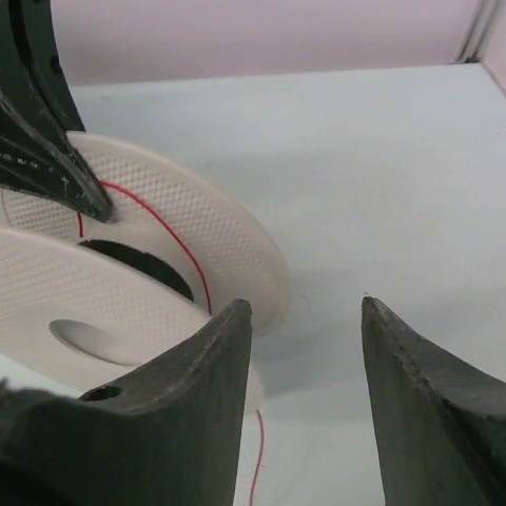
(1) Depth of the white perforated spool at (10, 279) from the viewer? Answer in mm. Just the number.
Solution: 214
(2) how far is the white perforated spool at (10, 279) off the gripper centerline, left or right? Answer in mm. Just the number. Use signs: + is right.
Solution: -141
